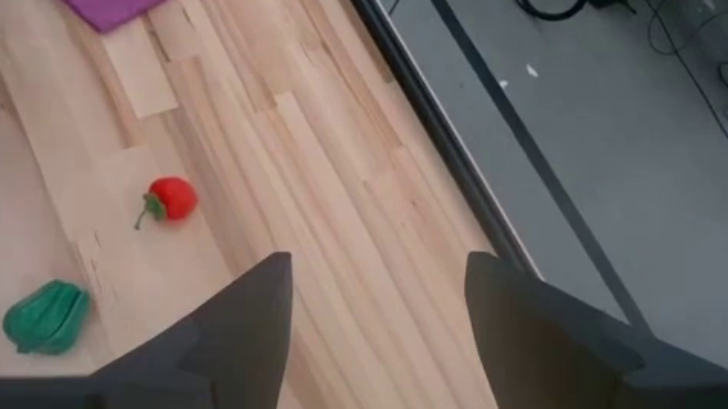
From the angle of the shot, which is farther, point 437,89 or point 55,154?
point 437,89

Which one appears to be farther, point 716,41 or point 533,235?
point 716,41

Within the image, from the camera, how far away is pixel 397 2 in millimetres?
1819

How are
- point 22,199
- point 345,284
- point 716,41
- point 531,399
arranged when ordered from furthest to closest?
point 716,41 → point 345,284 → point 22,199 → point 531,399

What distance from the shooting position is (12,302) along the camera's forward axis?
0.377 metres

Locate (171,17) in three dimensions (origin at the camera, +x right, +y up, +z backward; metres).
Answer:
(-0.206, 0.200, -0.506)

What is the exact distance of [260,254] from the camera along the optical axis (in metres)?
0.467

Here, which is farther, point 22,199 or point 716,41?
point 716,41

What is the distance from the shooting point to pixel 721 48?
8.423ft

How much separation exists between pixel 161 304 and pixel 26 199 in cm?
14.5

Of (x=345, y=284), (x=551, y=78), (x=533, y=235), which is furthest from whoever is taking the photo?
(x=551, y=78)

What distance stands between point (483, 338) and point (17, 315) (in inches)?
14.70

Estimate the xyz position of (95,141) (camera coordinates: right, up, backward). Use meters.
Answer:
(-0.248, 0.058, -0.438)

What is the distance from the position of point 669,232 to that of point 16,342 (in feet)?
7.206

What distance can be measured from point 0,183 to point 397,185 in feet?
1.235

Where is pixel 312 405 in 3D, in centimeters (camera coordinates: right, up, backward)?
(-4.7, -17.9, -44.6)

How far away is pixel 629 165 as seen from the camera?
2022 millimetres

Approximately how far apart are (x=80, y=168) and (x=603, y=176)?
75.80 inches

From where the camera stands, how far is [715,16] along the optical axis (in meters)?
2.639

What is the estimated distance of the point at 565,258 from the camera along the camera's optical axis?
5.735 ft

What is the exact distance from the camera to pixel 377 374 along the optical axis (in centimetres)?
47.9

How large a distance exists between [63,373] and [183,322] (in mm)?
391

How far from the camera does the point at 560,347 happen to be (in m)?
0.071
